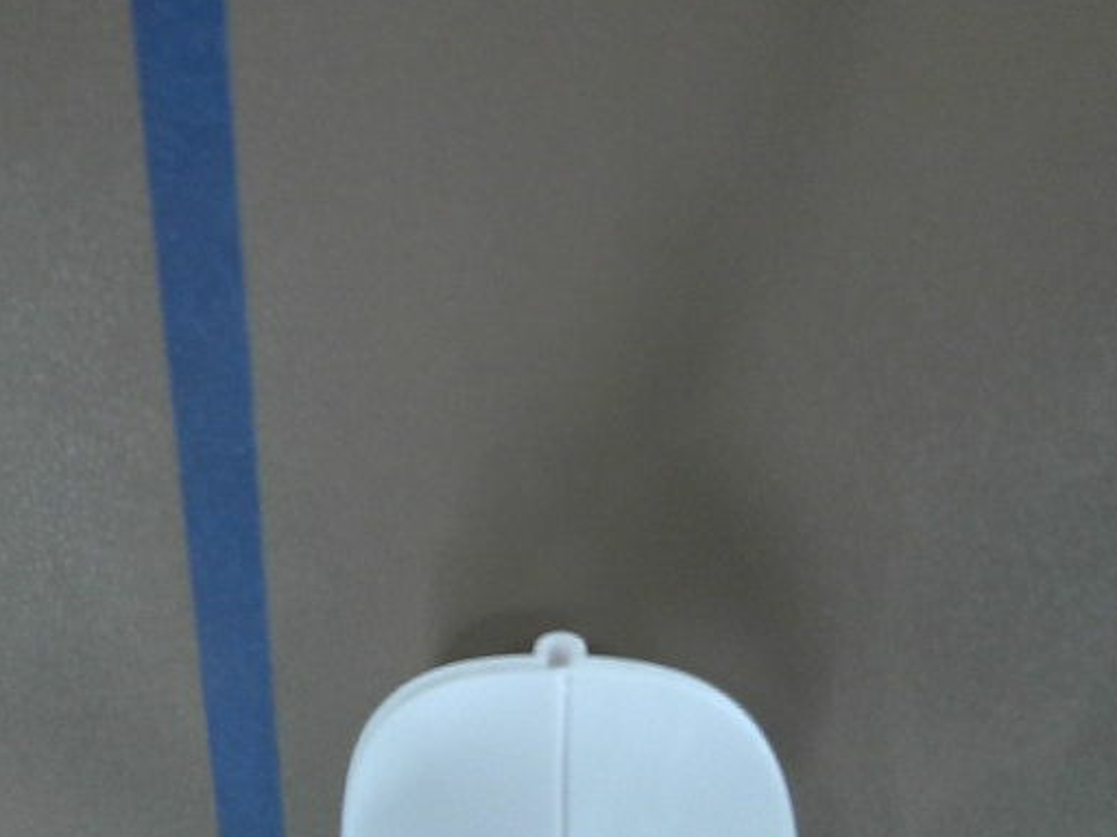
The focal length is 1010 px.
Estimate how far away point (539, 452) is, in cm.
12.4
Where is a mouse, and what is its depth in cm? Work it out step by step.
Location: (566, 816)
Edges: (343, 807), (790, 807)
Size in pixels = 790 - 343 = 447 px
Physical size ≈ 5.6 cm
Distance from the camera = focal length * physical size / size in pixels = 1010 * 5.6 / 447 = 12.7 cm
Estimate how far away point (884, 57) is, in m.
0.101
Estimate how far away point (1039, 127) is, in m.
0.103
